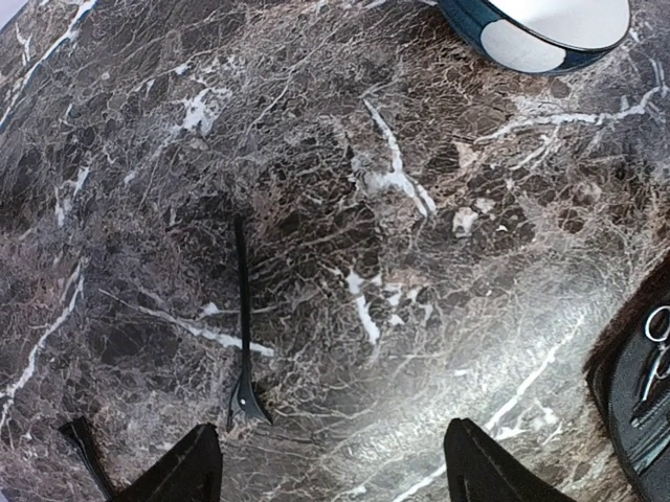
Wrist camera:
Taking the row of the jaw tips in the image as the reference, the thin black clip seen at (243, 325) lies above it.
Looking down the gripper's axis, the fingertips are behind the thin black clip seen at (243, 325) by 91mm.
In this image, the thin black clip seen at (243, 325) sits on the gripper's left.
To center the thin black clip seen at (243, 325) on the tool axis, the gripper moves 47mm to the left and 24mm down.
